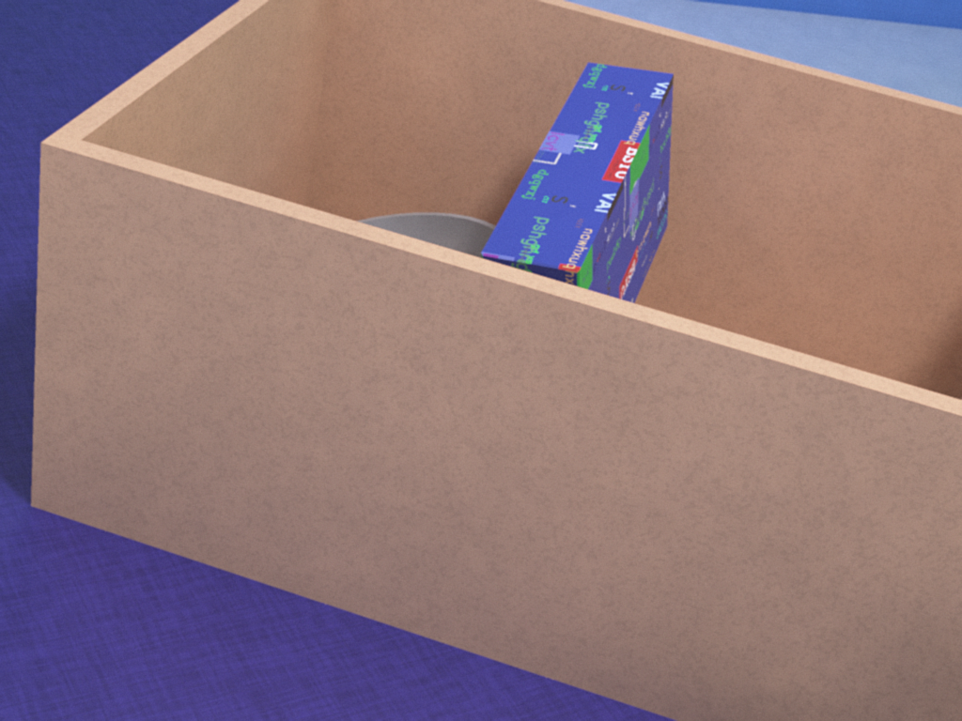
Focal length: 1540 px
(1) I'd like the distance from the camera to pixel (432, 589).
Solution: 24.1 inches
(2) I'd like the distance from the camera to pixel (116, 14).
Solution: 43.7 inches
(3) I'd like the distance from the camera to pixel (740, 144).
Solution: 31.2 inches
